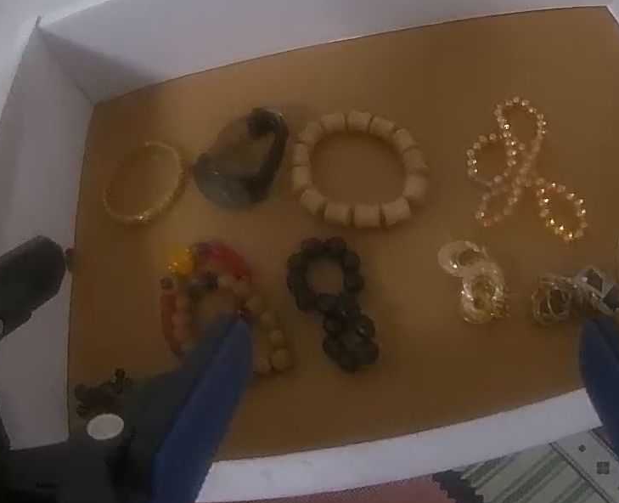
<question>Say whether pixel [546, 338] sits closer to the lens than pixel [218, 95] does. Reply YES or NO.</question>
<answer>YES.</answer>
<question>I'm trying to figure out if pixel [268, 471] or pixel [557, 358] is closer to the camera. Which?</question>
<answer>Pixel [268, 471].</answer>
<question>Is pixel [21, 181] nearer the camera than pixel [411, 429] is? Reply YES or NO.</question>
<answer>NO.</answer>
